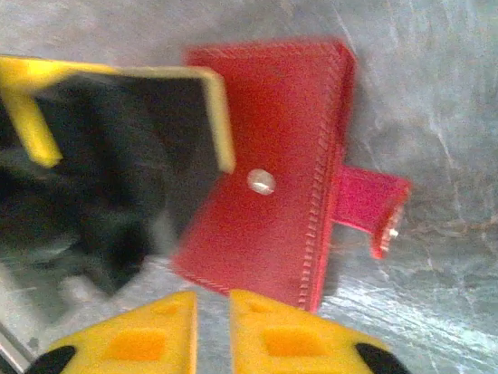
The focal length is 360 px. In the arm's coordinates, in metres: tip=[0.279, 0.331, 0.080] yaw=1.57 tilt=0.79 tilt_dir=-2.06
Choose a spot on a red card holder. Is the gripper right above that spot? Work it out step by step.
Red card holder: pixel (257, 236)
Where the gripper would land: (306, 254)
Offset right in the image ≈ -0.019 m
Offset up in the image ≈ 0.004 m
Image right, in the arm's axes = (cos(yaw), sin(yaw)) = (cos(1.57), sin(1.57)) = (0.001, 1.000)
Image up, in the arm's axes = (-sin(yaw), cos(yaw)) = (-1.000, 0.001)
Move = offset right × image right + offset up × image up = -0.019 × (0.001, 1.000) + 0.004 × (-1.000, 0.001) = (-0.004, -0.019) m
Target = tip + move = (0.279, 0.331) + (-0.004, -0.019) = (0.275, 0.312) m
Distance to move = √((-0.004)² + (-0.019)²) = 0.019 m
Lined up (within 0.02 m)? 0.019 < 0.02, so yes
